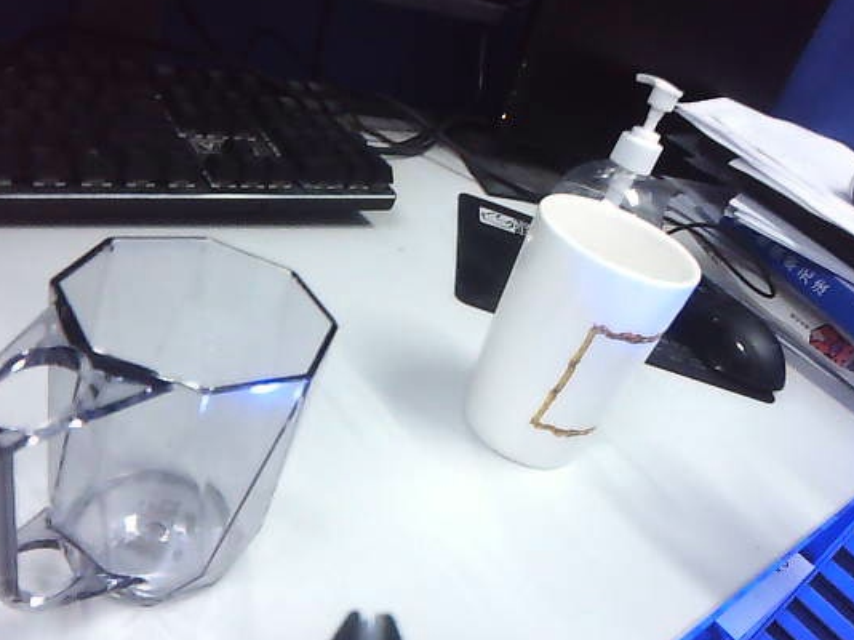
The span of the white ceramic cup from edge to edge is 7.2cm.
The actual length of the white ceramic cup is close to 14.0cm.
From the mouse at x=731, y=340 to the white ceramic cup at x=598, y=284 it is 27.1cm.
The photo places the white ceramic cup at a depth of 31.1cm.
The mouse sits 53.7cm from the camera.
